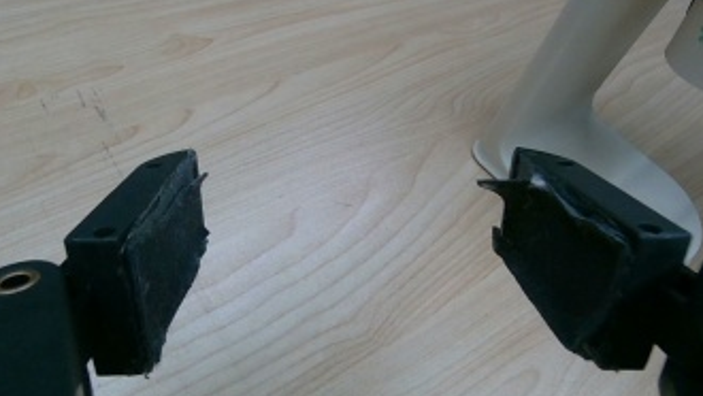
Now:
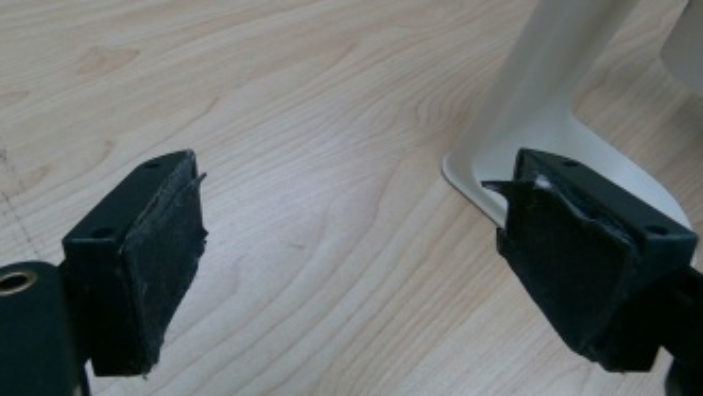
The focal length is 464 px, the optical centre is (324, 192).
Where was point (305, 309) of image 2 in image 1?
[350, 254]
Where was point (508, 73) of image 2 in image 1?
[535, 65]
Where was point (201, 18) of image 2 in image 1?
[265, 15]
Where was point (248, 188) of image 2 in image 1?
[303, 155]
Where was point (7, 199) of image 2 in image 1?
[106, 148]
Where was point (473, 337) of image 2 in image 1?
[494, 289]
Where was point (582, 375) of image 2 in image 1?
hidden
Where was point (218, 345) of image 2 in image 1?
[276, 274]
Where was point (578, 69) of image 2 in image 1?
[599, 67]
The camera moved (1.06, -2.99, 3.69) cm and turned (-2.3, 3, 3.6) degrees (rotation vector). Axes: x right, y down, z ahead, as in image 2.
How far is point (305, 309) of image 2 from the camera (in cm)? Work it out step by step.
Match in image 1: (350, 254)
Lens distortion: small
With the camera's turn undone = (350, 254) rotated by (2.3, -3, -3.6) degrees = (329, 234)
Shift in y = 234 - 309 = -75 px
Pixels from centre = 234 - 192 = 42 px
Depth = (focal length * move down - pixels from centre * move ahead) / shift = (464 * (-2.99) - 42 * 3.69) / (-75) = (-1387.36 - 154.98) / (-75) = -1542.34 / (-75) = 20.6 cm
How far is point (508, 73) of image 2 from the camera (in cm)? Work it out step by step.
Match in image 1: (535, 65)
Lens distortion: small
With the camera's turn undone = (535, 65) rotated by (2.3, -3, -3.6) degrees = (500, 36)
Shift in y = 36 - 73 = -37 px
Pixels from centre = 36 - 192 = -156 px
Depth = (focal length * move down - pixels from centre * move ahead) / shift = (464 * (-2.99) - (-156) * 3.69) / (-37) = (-1387.36 - (-575.64)) / (-37) = -811.72 / (-37) = 21.9 cm
